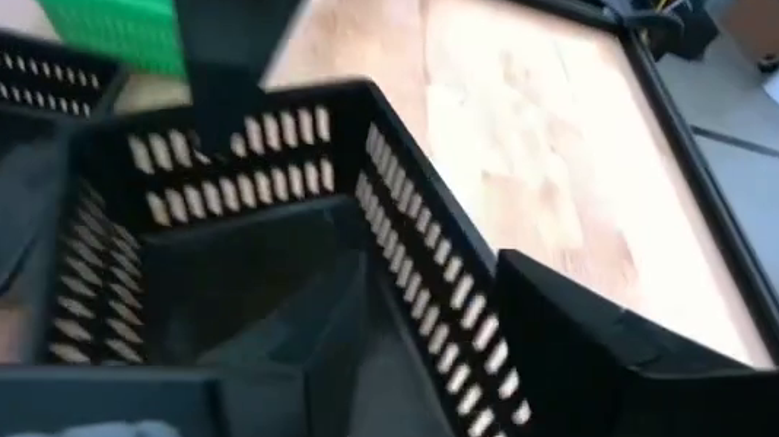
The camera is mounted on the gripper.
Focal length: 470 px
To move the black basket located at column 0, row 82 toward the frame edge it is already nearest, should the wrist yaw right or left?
right

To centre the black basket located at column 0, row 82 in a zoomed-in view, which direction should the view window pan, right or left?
left

